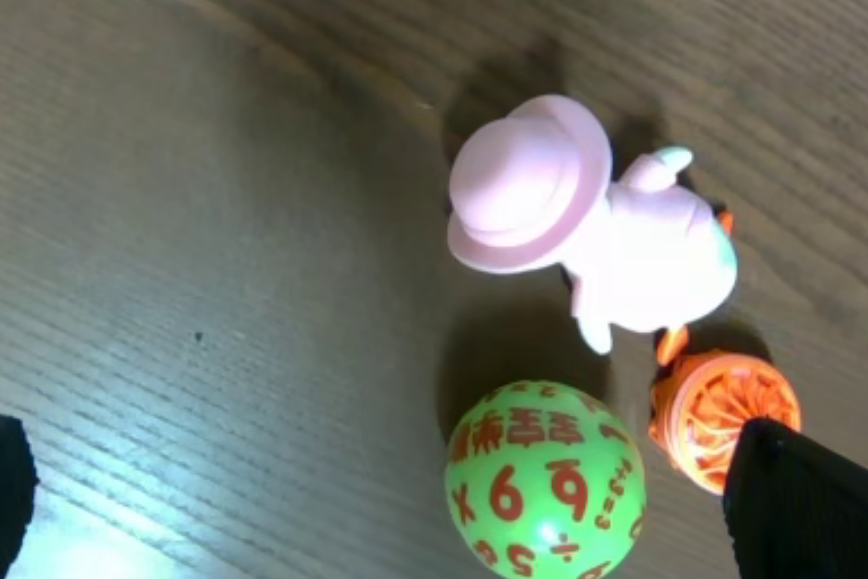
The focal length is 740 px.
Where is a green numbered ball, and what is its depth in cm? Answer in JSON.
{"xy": [545, 464], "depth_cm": 22.2}
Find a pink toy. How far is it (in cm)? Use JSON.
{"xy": [636, 238], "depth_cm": 24.9}
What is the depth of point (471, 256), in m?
0.247
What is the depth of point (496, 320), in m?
0.284
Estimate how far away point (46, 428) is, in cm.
25.9
